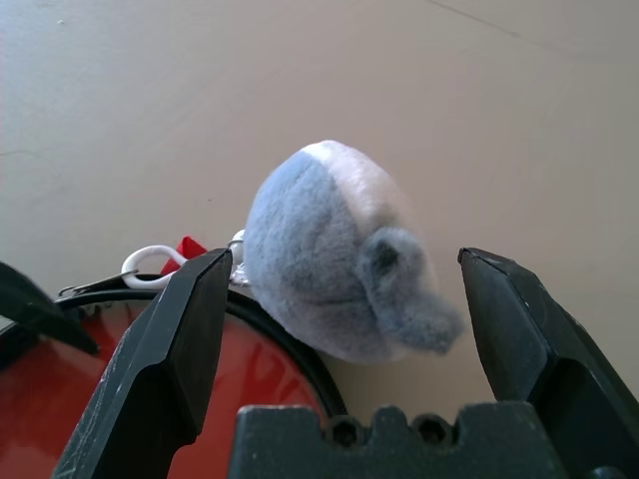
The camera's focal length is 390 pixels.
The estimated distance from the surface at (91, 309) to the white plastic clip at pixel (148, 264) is 0.037 meters.
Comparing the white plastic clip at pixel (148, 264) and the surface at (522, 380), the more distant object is the white plastic clip at pixel (148, 264).
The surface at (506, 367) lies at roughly 0.091 meters from the camera.
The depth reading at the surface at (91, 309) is 0.189 meters.
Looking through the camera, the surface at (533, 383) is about 0.078 meters away.
